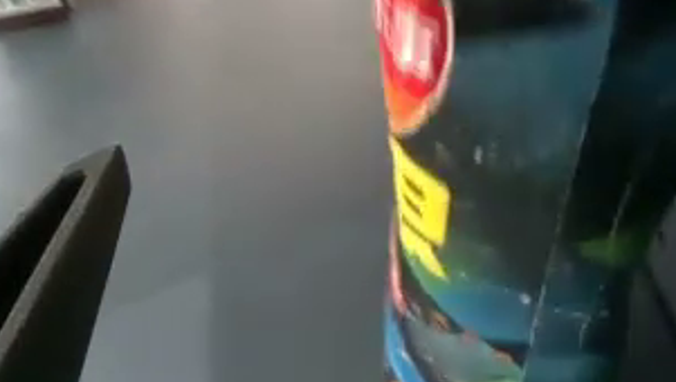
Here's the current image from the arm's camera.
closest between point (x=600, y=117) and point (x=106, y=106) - Point (x=600, y=117).
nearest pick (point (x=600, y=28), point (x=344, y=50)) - Point (x=600, y=28).
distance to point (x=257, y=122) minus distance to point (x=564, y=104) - 0.246m.
